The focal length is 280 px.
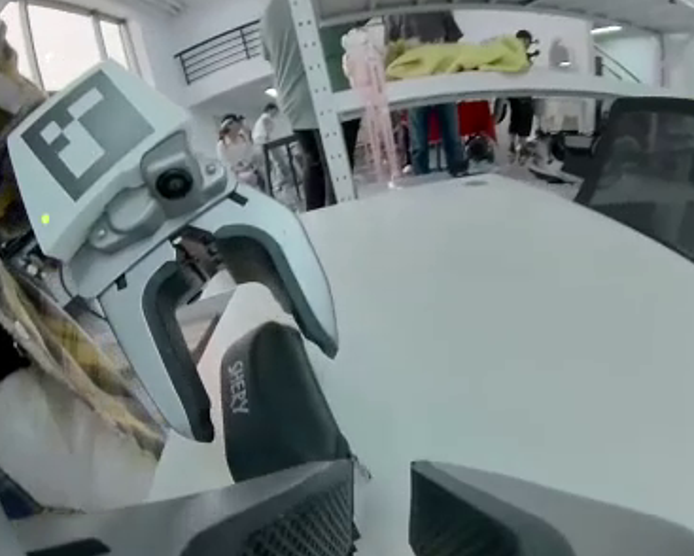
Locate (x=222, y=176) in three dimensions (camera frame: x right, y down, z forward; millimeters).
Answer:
(-69, -57, 153)

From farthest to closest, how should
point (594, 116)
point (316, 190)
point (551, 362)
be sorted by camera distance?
point (594, 116)
point (316, 190)
point (551, 362)

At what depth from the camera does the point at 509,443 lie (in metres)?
0.143

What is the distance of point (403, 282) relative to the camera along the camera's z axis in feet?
1.116

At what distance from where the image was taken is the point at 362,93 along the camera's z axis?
71.2 cm

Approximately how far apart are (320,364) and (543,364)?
192 mm

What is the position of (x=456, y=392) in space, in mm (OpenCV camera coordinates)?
(81, 84, 189)

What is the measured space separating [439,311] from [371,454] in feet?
0.523

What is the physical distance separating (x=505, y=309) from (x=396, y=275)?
5.75 inches

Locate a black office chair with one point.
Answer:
[689,163]

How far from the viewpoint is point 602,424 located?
127 millimetres

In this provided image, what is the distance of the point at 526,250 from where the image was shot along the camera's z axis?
331 millimetres

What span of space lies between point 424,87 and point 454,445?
84.5 centimetres

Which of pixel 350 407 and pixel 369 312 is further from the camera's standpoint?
pixel 369 312

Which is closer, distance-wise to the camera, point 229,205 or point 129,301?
point 129,301

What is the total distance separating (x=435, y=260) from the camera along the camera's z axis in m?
0.367

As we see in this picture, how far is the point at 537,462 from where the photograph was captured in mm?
125

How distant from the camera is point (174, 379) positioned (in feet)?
0.413
